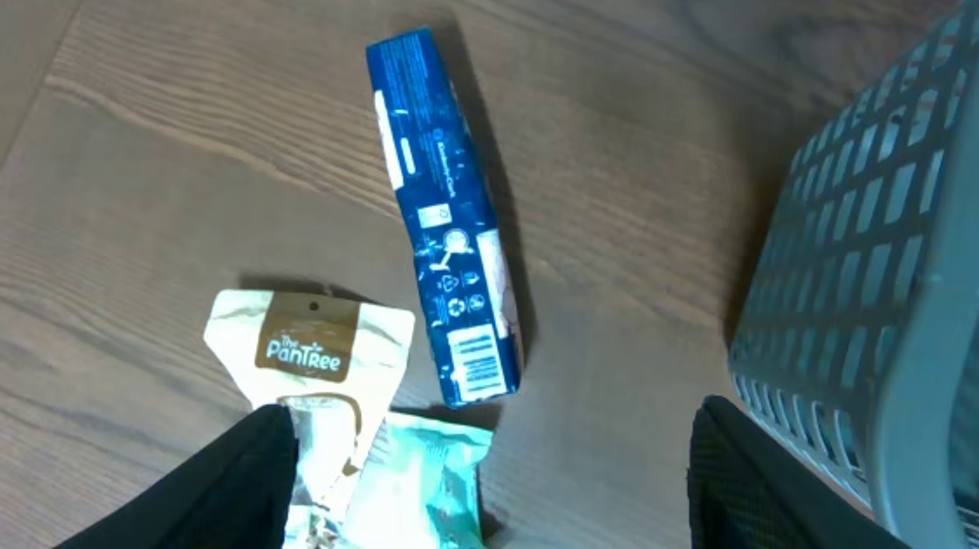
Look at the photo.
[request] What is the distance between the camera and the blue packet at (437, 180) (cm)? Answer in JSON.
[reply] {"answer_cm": 40.1}
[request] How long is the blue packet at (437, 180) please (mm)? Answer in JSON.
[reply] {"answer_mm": 264}
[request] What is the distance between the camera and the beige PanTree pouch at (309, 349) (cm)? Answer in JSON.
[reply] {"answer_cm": 42.4}
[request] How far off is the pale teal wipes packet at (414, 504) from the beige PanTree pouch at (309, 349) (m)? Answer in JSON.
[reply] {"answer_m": 0.134}
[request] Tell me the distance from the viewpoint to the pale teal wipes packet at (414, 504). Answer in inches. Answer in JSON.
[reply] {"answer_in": 15.6}
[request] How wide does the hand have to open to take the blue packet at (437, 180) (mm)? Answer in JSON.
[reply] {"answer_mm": 61}
